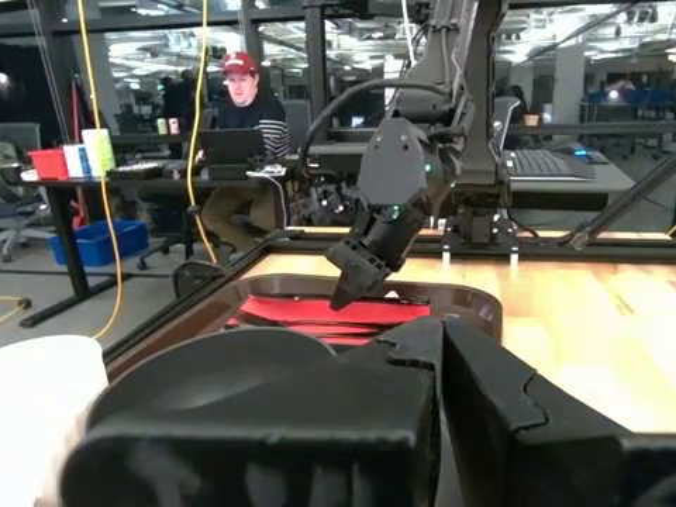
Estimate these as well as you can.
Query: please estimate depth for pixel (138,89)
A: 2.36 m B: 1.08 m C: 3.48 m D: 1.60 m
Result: C: 3.48 m
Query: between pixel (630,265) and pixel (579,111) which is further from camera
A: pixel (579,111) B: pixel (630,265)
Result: A: pixel (579,111)
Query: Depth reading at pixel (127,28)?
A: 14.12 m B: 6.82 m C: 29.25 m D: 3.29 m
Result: D: 3.29 m
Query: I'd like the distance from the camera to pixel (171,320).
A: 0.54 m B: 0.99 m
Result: A: 0.54 m
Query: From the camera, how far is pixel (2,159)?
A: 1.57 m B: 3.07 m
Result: B: 3.07 m
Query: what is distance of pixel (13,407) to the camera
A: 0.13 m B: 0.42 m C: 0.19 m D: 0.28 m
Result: D: 0.28 m
